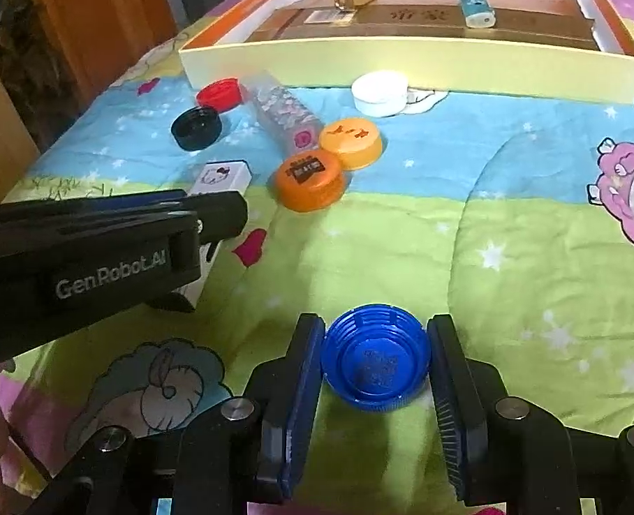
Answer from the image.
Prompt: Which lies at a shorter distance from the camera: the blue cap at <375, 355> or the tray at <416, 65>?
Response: the blue cap

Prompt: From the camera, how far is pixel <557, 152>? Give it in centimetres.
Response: 17.5 centimetres

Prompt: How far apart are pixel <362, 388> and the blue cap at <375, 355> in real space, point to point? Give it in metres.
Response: 0.010 metres

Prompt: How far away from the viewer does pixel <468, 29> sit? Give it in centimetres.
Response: 26.6 centimetres

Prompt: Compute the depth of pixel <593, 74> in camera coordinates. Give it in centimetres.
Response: 17.9 centimetres

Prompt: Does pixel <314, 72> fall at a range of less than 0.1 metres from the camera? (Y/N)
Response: N

